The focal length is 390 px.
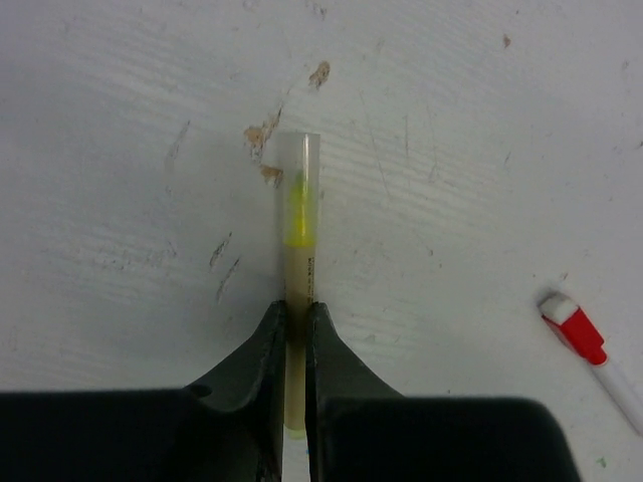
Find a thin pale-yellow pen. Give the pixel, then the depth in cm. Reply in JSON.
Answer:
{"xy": [297, 231], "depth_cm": 13.9}

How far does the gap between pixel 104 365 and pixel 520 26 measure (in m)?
0.20

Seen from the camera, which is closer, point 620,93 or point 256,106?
point 256,106

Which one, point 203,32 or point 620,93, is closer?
point 203,32

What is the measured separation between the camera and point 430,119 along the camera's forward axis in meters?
0.14

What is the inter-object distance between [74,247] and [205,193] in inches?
1.87

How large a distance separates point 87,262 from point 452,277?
137mm

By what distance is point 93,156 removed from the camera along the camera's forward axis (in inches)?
4.96

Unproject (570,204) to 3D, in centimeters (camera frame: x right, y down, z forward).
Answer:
(10.2, -1.7, 16.3)

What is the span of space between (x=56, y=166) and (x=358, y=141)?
100 mm

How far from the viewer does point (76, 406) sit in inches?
1.33

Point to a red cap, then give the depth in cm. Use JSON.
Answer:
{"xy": [573, 326], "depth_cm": 16.5}

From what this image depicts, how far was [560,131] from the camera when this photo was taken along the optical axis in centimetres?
15.4

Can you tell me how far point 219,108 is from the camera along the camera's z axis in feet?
0.42

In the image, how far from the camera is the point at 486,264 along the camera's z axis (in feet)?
0.53

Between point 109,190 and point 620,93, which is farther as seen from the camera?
point 620,93

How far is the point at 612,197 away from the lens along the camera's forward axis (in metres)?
0.17

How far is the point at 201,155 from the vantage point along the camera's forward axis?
13.2 centimetres

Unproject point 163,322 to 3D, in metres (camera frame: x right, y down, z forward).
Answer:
(-0.061, 0.029, 0.143)
